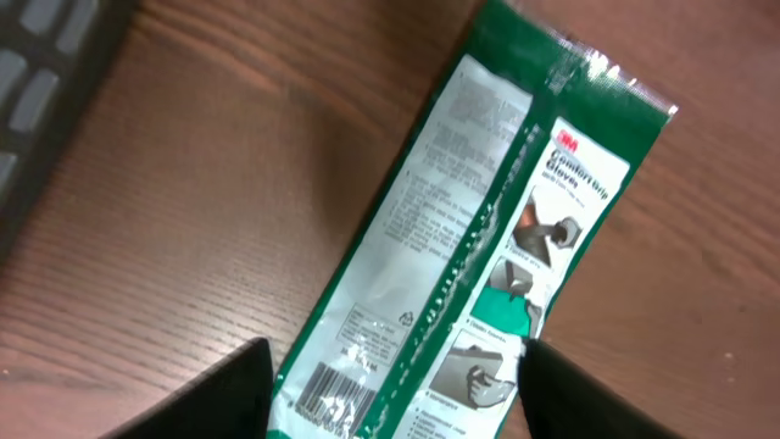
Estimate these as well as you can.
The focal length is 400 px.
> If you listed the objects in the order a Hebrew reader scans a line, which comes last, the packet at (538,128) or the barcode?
the barcode
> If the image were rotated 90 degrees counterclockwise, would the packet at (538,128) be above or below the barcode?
above
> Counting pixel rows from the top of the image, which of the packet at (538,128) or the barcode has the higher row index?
the barcode
